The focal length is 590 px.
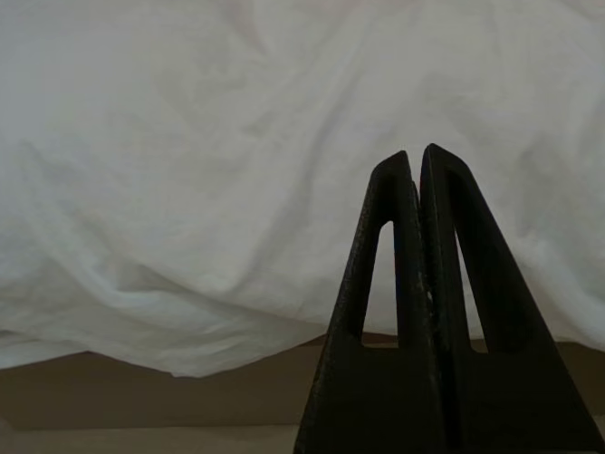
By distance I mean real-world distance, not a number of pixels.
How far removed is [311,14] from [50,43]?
21.7 centimetres

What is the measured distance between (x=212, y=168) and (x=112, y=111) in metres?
0.088

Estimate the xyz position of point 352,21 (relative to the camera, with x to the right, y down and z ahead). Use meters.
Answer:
(0.039, -0.159, 0.444)

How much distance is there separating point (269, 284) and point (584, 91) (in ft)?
0.855

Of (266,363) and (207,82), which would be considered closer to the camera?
(207,82)

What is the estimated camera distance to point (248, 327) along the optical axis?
0.487 meters

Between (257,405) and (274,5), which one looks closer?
(274,5)

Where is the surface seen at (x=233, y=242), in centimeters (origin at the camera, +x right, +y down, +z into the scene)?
(-4.8, 1.0, 42.9)

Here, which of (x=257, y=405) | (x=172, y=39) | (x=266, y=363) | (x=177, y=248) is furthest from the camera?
(x=257, y=405)

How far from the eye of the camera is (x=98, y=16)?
514mm

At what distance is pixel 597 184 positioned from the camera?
15.19 inches

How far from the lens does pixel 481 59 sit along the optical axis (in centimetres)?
40.1

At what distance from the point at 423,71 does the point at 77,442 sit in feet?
2.668

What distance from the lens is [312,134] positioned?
1.384 feet

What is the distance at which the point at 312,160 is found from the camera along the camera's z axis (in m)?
0.419

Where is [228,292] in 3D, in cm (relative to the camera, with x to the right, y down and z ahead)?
(-5.1, 4.6, 43.3)

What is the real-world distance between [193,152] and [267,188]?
63 millimetres

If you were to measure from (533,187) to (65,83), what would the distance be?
361 millimetres

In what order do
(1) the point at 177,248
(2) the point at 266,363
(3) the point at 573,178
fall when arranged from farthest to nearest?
(2) the point at 266,363
(1) the point at 177,248
(3) the point at 573,178

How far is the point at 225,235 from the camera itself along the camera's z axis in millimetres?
431

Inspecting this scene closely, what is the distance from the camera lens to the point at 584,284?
1.347ft

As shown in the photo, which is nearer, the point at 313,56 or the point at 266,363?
the point at 313,56

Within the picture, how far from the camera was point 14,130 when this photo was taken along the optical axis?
0.459 m
